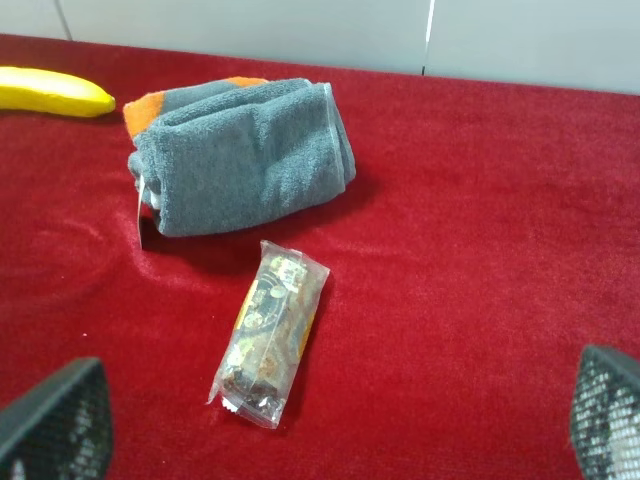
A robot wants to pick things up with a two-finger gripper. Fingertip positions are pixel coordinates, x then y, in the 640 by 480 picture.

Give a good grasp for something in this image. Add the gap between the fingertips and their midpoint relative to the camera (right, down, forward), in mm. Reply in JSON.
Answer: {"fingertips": [[230, 319], [321, 340]], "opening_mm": 69, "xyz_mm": [-31, 62, 435]}

